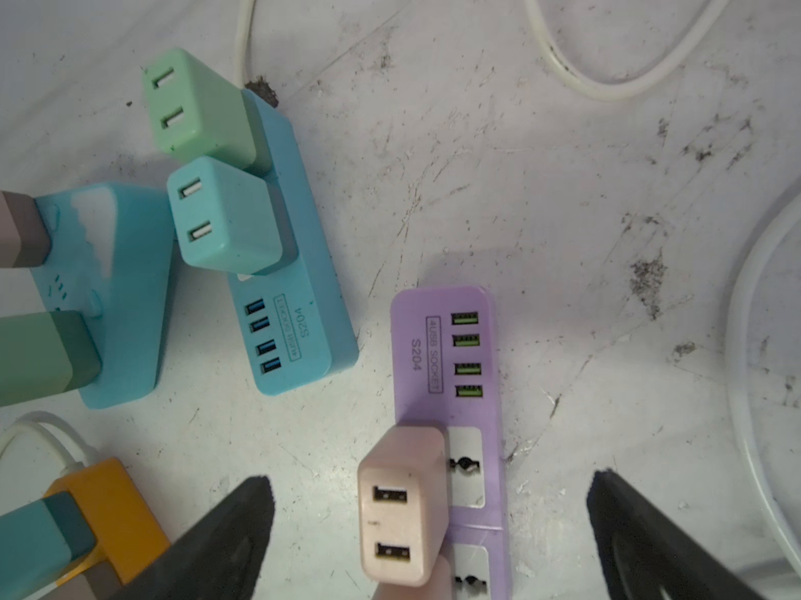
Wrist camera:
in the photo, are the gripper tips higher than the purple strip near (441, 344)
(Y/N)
N.
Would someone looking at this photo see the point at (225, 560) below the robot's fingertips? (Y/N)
Y.
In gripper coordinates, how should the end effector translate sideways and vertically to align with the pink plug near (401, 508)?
It's 0.8 cm left and 2.7 cm down.
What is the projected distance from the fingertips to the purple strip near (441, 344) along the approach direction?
About 7.4 cm.
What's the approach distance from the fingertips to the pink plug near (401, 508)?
Around 1.3 cm forward.
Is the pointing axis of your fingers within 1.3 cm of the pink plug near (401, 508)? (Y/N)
N
